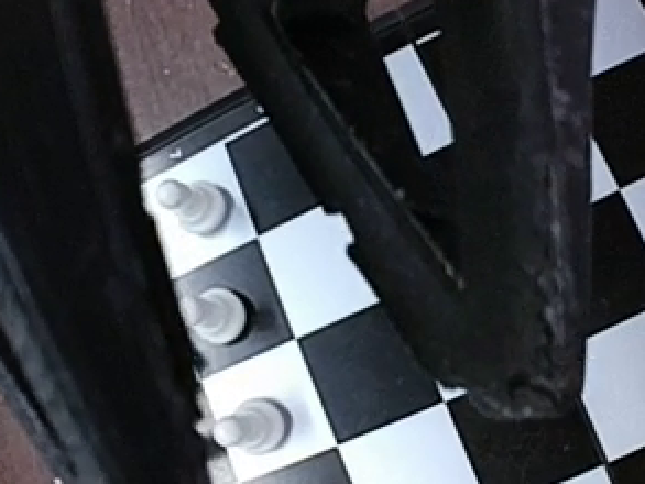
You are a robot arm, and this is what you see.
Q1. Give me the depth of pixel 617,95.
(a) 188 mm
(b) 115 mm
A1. a

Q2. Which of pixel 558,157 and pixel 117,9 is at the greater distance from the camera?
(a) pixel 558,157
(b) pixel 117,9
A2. b

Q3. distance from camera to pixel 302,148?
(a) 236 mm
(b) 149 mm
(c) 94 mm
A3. c

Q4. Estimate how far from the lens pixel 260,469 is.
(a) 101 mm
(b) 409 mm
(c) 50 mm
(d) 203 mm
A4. d

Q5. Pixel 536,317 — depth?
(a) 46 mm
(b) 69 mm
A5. b

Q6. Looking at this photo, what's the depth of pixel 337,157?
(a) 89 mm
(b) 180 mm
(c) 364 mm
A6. a

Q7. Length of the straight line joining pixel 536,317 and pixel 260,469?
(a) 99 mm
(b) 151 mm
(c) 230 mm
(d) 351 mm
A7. b

